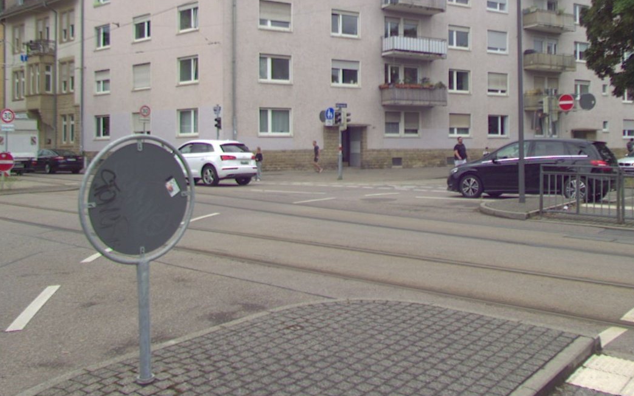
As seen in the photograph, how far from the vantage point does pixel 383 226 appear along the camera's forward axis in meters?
11.1

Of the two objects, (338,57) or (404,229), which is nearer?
(404,229)

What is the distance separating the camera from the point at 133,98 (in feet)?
122

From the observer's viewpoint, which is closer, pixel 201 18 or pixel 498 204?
pixel 498 204

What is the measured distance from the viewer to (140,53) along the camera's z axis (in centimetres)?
3654

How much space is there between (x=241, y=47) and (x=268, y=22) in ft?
7.36

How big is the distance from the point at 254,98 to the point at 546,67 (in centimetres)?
2200

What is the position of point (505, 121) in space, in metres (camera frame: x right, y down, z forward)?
(13.33, -5.19, 42.10)

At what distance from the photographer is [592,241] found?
8692mm

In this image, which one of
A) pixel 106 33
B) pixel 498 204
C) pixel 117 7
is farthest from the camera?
pixel 106 33

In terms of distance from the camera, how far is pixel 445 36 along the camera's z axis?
127 feet

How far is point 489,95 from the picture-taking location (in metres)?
41.2

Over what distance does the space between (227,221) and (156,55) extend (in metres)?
26.3

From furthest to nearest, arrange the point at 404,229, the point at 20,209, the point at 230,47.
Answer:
1. the point at 230,47
2. the point at 20,209
3. the point at 404,229

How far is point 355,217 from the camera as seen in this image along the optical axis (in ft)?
41.3

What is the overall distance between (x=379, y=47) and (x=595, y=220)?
89.4ft

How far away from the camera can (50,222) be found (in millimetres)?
12511

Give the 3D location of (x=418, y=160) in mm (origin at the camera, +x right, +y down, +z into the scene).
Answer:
(6477, -2342, 38311)

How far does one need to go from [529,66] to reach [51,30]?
113 ft

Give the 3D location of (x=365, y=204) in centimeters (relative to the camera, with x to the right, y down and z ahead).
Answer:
(122, 14, 1520)

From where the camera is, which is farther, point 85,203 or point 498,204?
point 85,203

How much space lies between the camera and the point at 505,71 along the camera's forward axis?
4158cm

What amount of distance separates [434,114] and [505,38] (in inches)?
337
